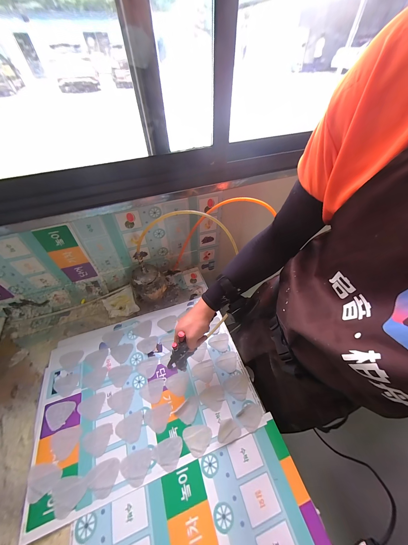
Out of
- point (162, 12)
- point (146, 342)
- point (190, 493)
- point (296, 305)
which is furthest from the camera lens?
point (162, 12)

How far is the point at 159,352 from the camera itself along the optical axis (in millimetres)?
586

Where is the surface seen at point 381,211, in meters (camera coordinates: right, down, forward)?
(0.181, -0.062, 0.198)

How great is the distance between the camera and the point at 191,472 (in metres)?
0.43

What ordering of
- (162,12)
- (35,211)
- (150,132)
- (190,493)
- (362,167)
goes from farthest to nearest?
(162,12) → (150,132) → (35,211) → (190,493) → (362,167)

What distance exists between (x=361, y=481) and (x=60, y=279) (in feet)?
4.74

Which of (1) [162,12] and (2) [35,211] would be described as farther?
(1) [162,12]

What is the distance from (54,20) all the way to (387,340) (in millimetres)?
2445

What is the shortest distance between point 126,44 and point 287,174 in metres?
0.55

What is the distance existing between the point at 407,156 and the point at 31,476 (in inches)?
31.23

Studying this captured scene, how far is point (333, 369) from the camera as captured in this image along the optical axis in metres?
0.31

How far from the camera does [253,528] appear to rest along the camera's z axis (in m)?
0.38

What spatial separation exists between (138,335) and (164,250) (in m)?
0.30

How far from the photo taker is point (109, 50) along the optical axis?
1.57 metres

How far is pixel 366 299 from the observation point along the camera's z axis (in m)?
0.25

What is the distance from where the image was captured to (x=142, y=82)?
61.7 cm

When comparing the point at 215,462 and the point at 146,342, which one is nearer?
the point at 215,462

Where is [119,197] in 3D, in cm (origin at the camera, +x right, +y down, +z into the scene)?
(-22.4, -19.9, 51.4)

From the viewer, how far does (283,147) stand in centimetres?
58.4

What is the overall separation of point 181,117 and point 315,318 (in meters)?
1.40

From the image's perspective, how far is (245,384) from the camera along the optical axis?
530 mm

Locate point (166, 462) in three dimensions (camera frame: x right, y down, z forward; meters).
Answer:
(-0.084, 0.423, 0.434)

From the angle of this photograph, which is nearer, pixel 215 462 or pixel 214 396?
pixel 215 462
